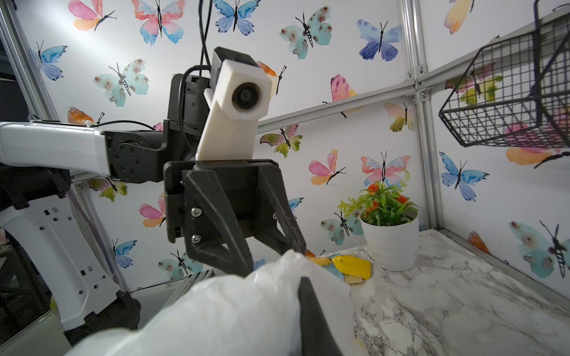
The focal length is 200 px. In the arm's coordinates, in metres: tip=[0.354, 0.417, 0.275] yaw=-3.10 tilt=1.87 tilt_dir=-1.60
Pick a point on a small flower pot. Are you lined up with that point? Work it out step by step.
Small flower pot: at (392, 241)
Spot straight below the gripper: below the picture
Gap right in the picture ≈ 0.192 m
Gap up in the picture ≈ 0.320 m
Picture right, in the arm's axes = (cos(yaw), sin(yaw)) = (cos(-3.10), sin(-3.10)) = (-0.999, -0.042)
Picture up, in the arm's axes = (-sin(yaw), cos(yaw)) = (0.042, -0.999)
Move = gap right * picture right + gap up * picture up = 0.192 * (-0.999, -0.042) + 0.320 * (0.042, -0.999) = (-0.178, -0.328) m
Goal = tip + move = (0.354, 0.417) + (-0.178, -0.328) = (0.176, 0.089) m
Distance to move = sqrt((-0.178)^2 + (-0.328)^2) = 0.373 m
Lined up (within 0.02 m)? 0.373 >= 0.02, so no
